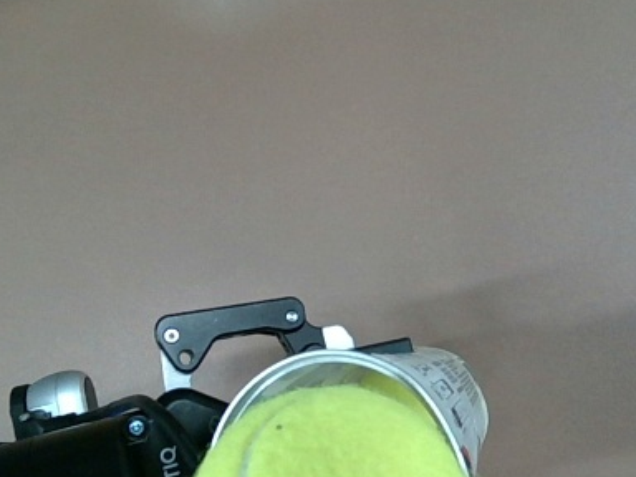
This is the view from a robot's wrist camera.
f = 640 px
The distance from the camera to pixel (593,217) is 362 mm.
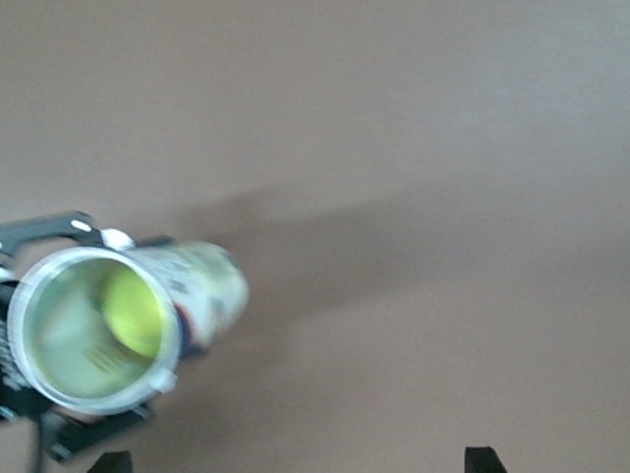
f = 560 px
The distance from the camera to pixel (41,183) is 483 mm.
